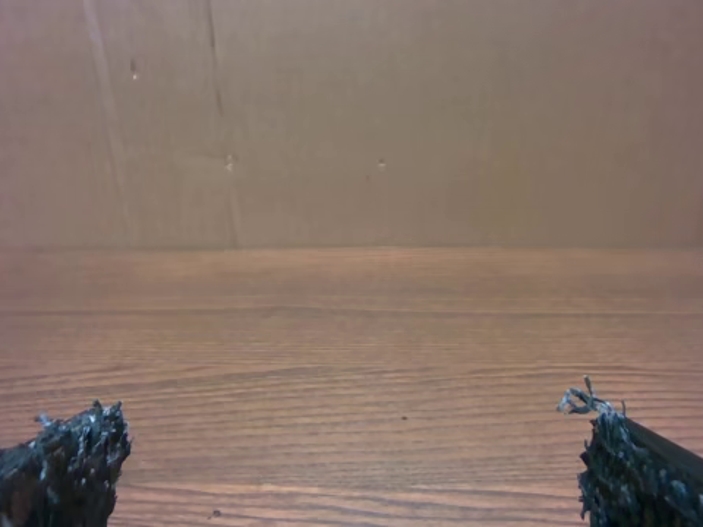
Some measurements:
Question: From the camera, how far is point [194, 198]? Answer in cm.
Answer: It's about 62.2 centimetres away.

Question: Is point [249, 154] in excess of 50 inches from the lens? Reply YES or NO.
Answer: NO.

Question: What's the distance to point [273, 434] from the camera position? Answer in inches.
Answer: Point [273, 434] sits about 13.5 inches away.

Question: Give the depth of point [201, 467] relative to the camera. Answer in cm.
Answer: Somewhere near 31.6 centimetres.

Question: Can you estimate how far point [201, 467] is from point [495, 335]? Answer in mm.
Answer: They're about 275 millimetres apart.

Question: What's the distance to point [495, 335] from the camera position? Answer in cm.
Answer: Somewhere near 44.3 centimetres.

